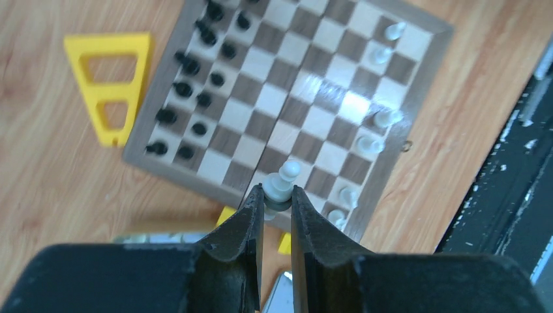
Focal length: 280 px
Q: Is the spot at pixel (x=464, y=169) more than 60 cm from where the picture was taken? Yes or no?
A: no
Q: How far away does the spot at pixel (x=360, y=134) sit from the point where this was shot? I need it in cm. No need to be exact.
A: 32
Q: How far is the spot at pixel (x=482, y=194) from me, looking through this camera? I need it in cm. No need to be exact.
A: 35
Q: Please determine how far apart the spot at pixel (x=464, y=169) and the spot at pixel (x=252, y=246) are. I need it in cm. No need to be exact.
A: 36
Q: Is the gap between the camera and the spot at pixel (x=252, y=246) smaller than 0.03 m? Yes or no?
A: no
